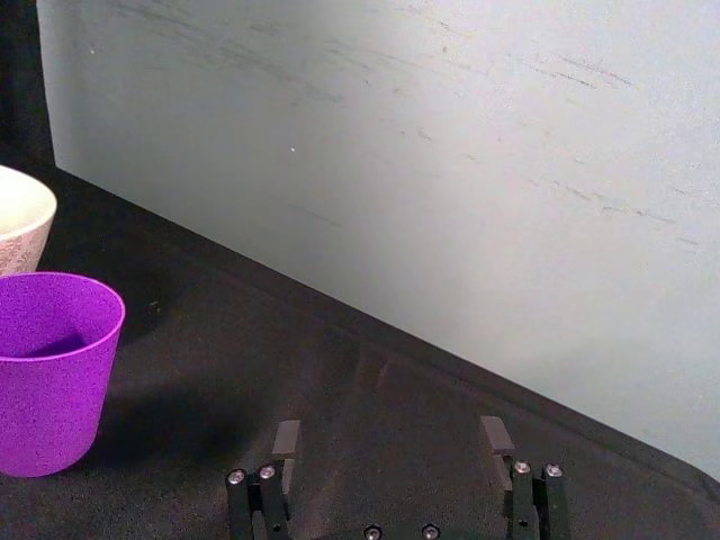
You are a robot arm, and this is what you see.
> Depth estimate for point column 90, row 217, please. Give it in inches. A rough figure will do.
Around 17 inches.
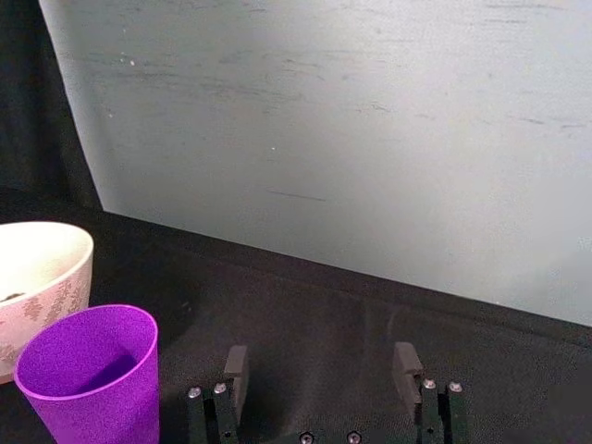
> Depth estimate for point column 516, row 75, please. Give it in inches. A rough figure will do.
Around 21 inches.
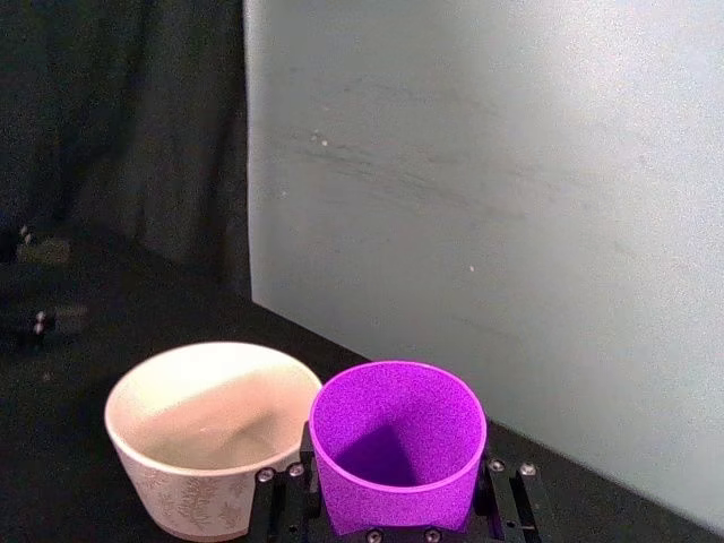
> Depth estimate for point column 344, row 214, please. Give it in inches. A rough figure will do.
Around 33 inches.
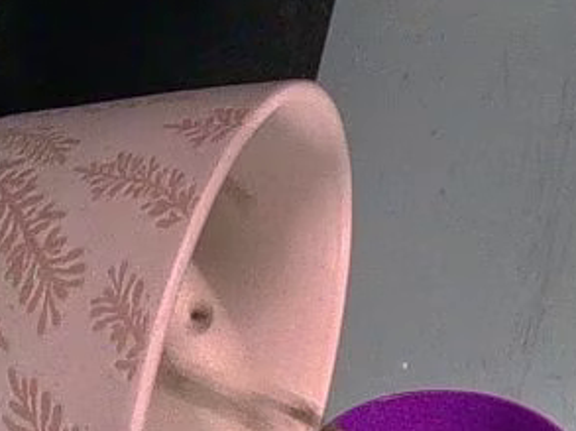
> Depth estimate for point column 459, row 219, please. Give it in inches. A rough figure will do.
Around 27 inches.
